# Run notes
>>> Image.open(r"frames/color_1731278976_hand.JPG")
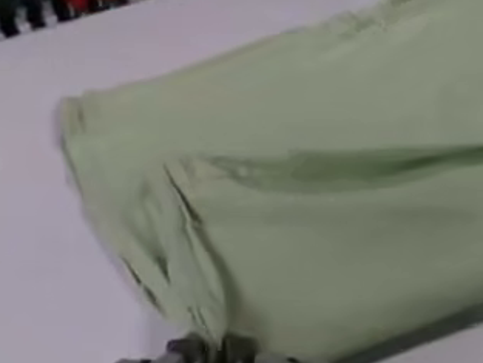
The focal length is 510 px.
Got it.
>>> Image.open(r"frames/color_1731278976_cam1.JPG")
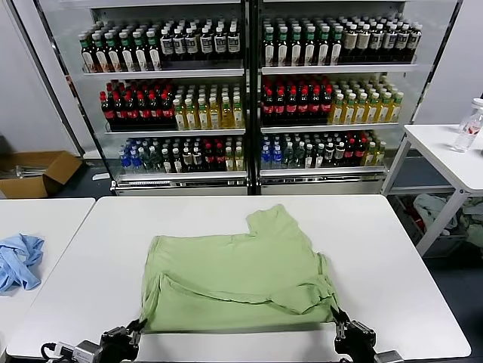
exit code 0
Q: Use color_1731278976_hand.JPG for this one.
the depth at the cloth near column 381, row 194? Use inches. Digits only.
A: 11.9
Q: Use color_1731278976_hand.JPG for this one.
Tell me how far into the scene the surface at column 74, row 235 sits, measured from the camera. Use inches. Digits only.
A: 12.2
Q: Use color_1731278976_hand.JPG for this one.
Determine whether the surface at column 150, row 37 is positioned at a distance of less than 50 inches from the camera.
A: Yes.
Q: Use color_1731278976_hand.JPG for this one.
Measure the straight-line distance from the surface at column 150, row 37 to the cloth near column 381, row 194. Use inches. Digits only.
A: 12.8
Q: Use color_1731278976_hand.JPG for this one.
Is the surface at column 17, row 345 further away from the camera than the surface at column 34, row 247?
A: No.
